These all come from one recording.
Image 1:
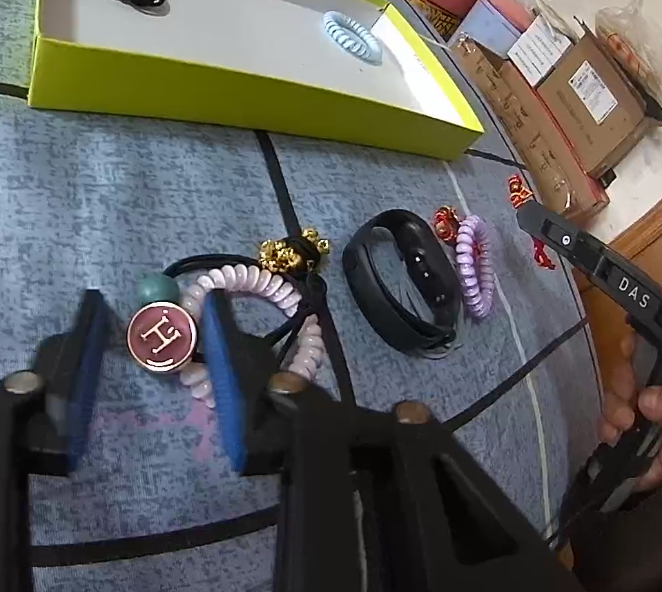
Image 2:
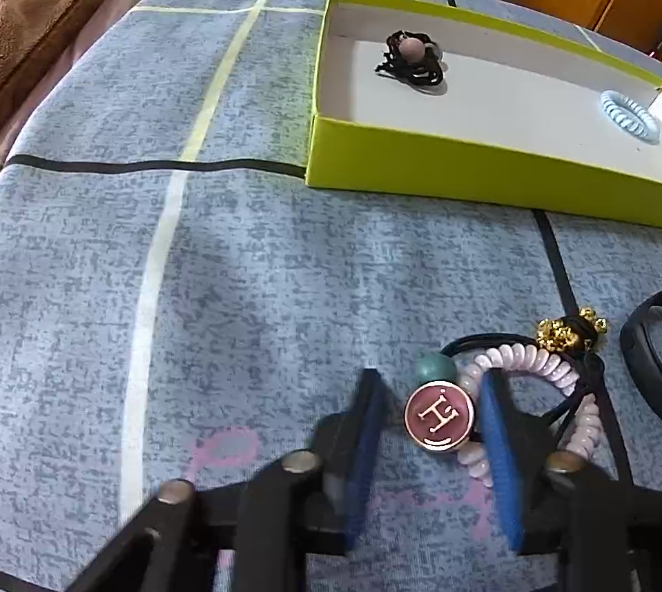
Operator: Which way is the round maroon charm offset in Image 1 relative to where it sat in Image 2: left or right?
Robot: Left.
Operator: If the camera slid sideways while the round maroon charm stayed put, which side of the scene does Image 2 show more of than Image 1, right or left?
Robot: Left.
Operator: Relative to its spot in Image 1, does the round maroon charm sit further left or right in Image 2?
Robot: Right.
